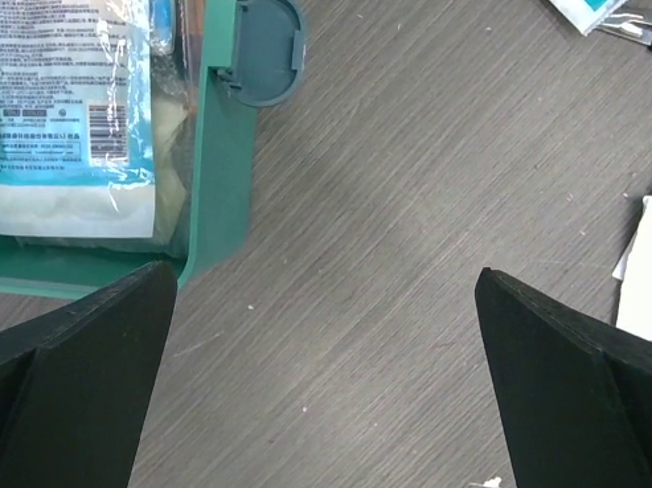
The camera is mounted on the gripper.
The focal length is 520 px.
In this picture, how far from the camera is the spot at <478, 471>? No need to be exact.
33 centimeters.
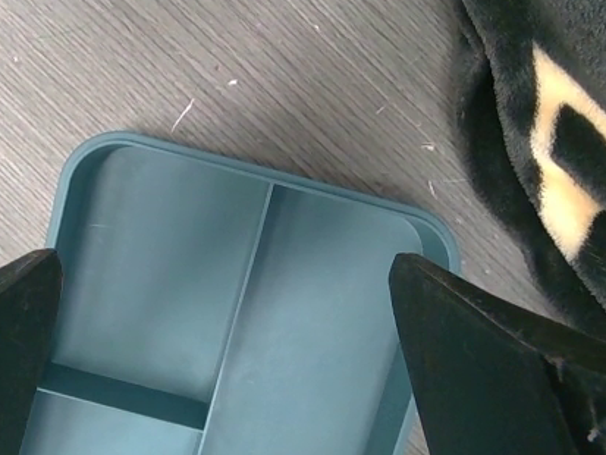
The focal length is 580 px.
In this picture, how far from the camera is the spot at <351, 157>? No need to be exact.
25 centimeters.
